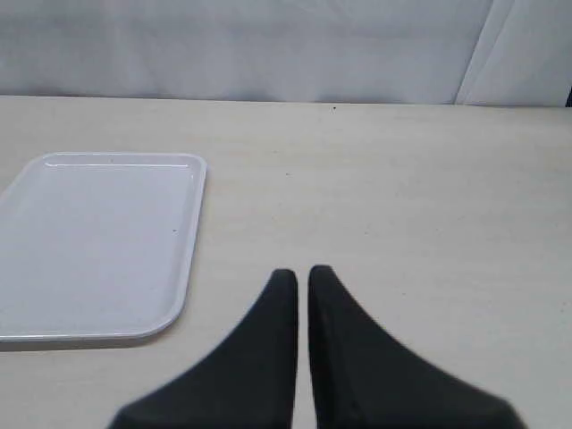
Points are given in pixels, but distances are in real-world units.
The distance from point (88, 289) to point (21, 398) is 9.7 centimetres.
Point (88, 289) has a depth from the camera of 37.1 centimetres.
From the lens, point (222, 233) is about 43.8 centimetres away.
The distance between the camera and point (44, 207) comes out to 45.8 centimetres.
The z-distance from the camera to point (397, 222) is 46.7 centimetres.
